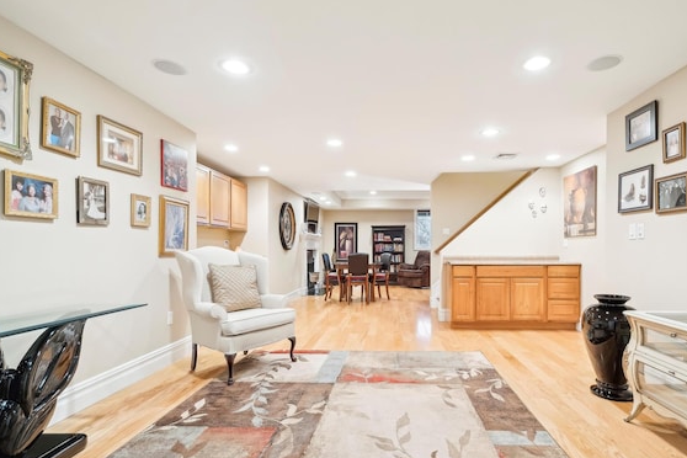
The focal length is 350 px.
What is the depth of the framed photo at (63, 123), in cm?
211.9
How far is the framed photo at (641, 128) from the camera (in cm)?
263.6
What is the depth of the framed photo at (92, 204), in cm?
235.4
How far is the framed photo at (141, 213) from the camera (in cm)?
281.1
